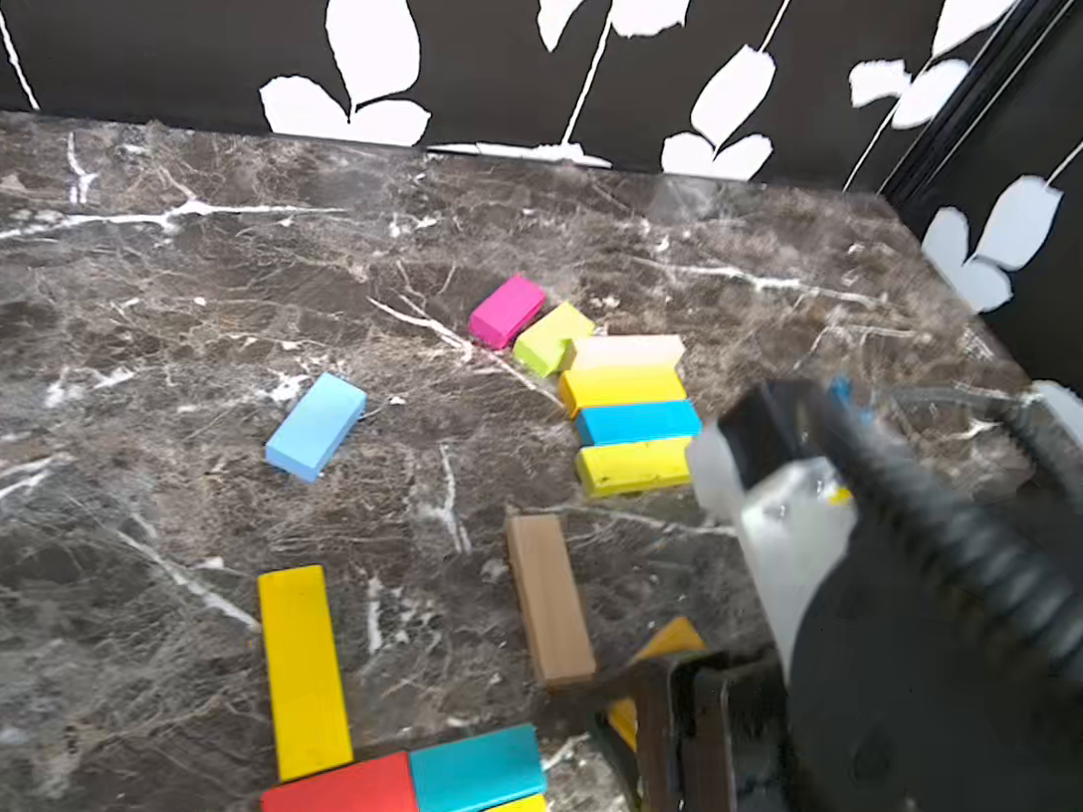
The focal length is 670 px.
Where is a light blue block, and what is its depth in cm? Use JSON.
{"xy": [308, 438], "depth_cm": 37.2}
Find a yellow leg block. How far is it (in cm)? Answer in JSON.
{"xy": [619, 467], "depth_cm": 43.2}
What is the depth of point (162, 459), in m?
0.355
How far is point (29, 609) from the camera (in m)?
0.298
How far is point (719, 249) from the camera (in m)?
0.641
